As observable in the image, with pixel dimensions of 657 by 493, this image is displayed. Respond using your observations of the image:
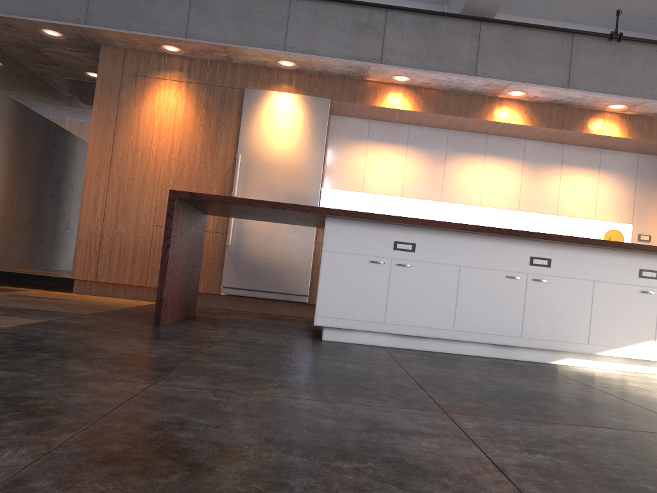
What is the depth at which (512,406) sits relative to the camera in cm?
242

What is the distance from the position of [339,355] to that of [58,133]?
6.31m

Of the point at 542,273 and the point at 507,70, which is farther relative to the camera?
the point at 507,70

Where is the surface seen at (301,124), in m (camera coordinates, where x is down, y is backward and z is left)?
(-1.48, -6.25, 0.57)

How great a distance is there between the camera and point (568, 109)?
6.52 metres

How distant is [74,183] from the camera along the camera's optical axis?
8.45m

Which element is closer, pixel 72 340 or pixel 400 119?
pixel 72 340

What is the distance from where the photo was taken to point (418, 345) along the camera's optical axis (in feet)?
14.0

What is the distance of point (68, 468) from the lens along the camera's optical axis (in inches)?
47.2

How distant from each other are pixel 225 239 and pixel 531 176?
149 inches

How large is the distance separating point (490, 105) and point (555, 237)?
279cm

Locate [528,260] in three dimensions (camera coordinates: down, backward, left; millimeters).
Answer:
(15, -4270, -1320)

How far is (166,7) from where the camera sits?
577 centimetres

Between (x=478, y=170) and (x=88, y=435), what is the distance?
6169 mm

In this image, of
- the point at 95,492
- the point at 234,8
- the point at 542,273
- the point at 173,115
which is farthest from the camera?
the point at 173,115

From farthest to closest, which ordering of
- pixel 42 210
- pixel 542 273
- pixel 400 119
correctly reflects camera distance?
pixel 42 210 → pixel 400 119 → pixel 542 273

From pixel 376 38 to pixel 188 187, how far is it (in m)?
2.55

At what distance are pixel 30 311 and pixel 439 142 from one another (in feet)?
15.8

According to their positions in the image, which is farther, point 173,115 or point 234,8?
point 173,115

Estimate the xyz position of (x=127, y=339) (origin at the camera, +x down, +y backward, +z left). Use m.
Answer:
(0.45, -3.18, 1.26)

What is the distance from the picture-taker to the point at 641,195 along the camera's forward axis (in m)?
7.11

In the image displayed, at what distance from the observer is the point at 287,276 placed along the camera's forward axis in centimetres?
619

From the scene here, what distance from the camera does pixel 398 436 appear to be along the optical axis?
175cm
